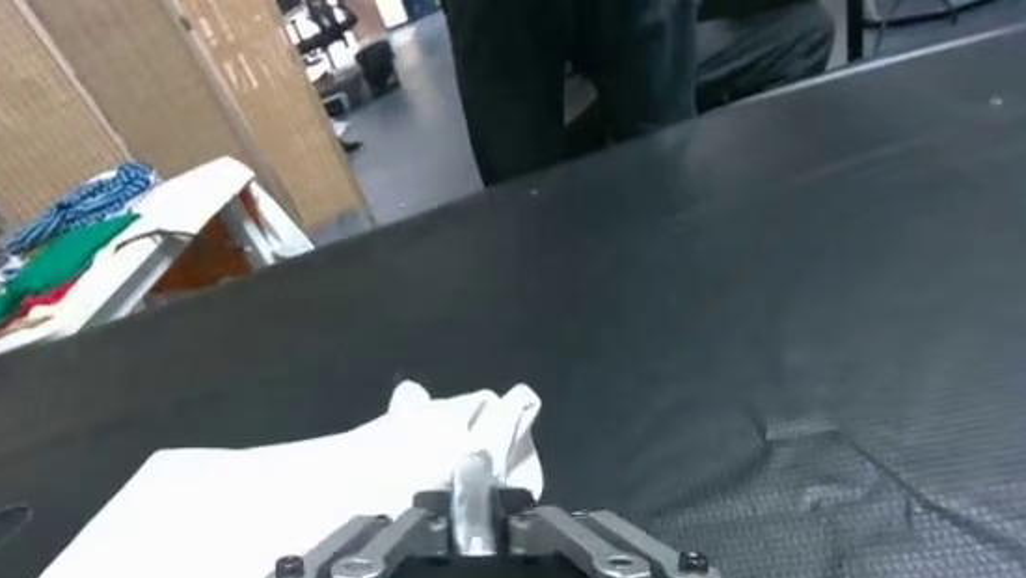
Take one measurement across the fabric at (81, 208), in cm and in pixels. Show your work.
Physical span ≈ 30.0 cm
Edge pixels: (8, 247), (154, 171)
Apparent span = sqrt((154 - 8)^2 + (247 - 171)^2) = 165 px
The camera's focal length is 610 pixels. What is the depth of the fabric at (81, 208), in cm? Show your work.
Depth = focal length * physical span / apparent span = 610 * 30.0 / 165 = 110.9 cm
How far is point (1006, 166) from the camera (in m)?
0.31
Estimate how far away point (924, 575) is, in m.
0.19
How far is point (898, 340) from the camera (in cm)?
26.2
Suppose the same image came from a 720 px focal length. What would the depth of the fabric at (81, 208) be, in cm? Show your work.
Depth = focal length * physical span / apparent span = 720 * 30.0 / 165 = 130.9 cm
